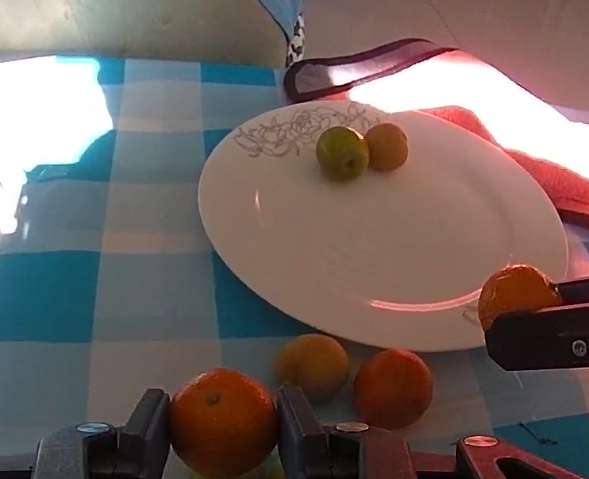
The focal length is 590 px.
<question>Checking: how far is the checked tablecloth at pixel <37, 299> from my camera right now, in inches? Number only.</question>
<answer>10.2</answer>
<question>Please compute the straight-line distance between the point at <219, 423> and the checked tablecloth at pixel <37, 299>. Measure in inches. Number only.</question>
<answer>6.5</answer>
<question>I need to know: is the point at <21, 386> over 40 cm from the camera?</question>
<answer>No</answer>
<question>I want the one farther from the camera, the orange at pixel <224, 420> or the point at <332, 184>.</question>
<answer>point at <332, 184></answer>
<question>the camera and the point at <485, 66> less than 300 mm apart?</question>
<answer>No</answer>
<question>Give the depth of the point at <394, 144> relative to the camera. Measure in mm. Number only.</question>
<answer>342</answer>
